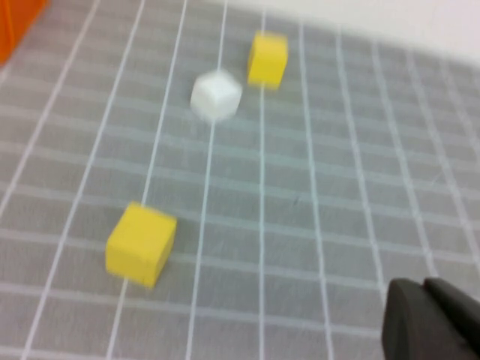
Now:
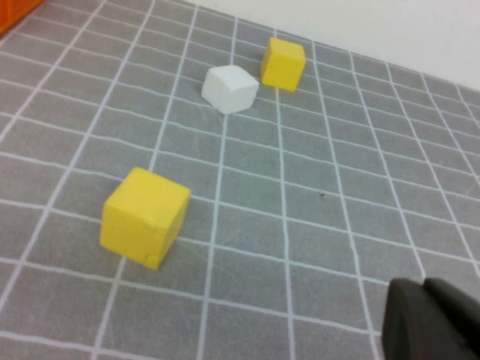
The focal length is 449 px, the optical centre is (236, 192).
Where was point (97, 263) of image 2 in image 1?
[105, 286]
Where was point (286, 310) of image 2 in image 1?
[258, 314]
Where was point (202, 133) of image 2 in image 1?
[191, 146]
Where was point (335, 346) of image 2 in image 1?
[296, 342]
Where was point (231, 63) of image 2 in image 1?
[219, 62]
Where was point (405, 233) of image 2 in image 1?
[367, 232]
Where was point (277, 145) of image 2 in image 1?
[259, 151]
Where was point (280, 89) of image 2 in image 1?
[265, 86]
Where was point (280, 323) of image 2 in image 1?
[253, 325]
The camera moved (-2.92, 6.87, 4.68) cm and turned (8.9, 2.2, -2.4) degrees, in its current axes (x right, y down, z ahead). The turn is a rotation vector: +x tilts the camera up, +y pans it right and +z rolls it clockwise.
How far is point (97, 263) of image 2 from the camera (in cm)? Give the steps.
In image 1: (105, 286)
Lens distortion: small
With the camera's turn undone = (105, 286) rotated by (-8.9, -2.2, 2.4) degrees = (74, 357)
Shift in y = 357 − 263 = 94 px
Pixels from centre = 357 − 192 = 165 px
Depth = (focal length × move down − pixels from centre × move ahead) ÷ shift = (449 × 6.87 − 165 × 4.68) ÷ 94 = (3084.63 − 772.2) ÷ 94 = 2312.43 ÷ 94 = 24.6 cm
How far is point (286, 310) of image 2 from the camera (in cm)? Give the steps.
In image 1: (258, 314)
Lens distortion: small
With the camera's turn undone = (258, 314) rotated by (-8.9, -2.2, 2.4) degrees = (235, 393)
Shift in y = 393 − 310 = 83 px
Pixels from centre = 393 − 192 = 201 px
Depth = (focal length × move down − pixels from centre × move ahead) ÷ shift = (449 × 6.87 − 201 × 4.68) ÷ 83 = (3084.63 − 940.68) ÷ 83 = 2143.95 ÷ 83 = 25.8 cm
